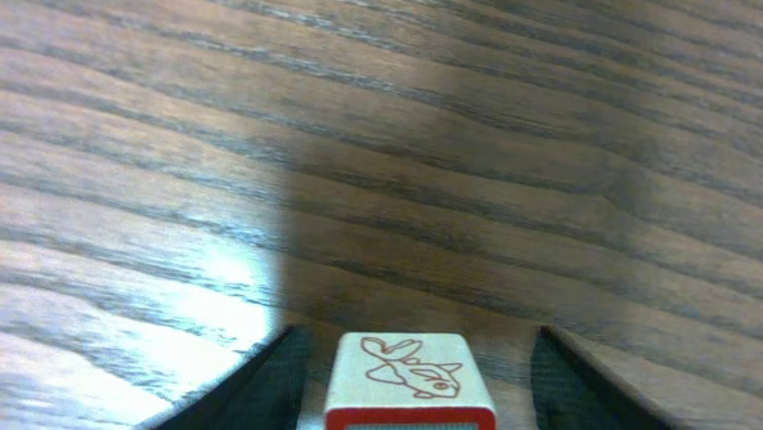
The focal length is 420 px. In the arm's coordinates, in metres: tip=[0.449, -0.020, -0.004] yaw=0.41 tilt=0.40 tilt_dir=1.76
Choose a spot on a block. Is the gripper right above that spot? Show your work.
Block: at (407, 385)
Where the gripper would land: (411, 347)
Offset right in the image ≈ -0.002 m
Offset up in the image ≈ 0.002 m
Image right, in the arm's axes = (cos(yaw), sin(yaw)) = (cos(0.41), sin(0.41)) = (0.917, 0.399)
Image up, in the arm's axes = (-sin(yaw), cos(yaw)) = (-0.399, 0.917)
Move = offset right × image right + offset up × image up = -0.002 × (0.917, 0.399) + 0.002 × (-0.399, 0.917) = (-0.003, 0.001) m
Target = tip + move = (0.449, -0.020) + (-0.003, 0.001) = (0.446, -0.019) m
Length of the move = √((-0.003)² + 0.001²) = 0.003 m
Lined up (within 0.02 m)? 0.003 < 0.02, so yes
